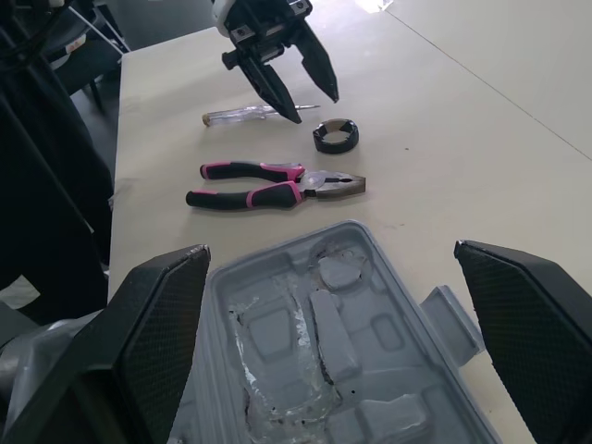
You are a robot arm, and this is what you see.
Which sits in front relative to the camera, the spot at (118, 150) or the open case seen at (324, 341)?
the open case seen at (324, 341)
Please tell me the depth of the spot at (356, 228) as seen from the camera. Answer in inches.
10.4 in
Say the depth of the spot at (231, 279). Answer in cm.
25.6 cm
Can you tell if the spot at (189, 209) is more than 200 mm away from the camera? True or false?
true
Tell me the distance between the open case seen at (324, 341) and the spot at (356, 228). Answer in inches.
3.4 in
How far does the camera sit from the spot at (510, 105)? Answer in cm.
36.0 cm
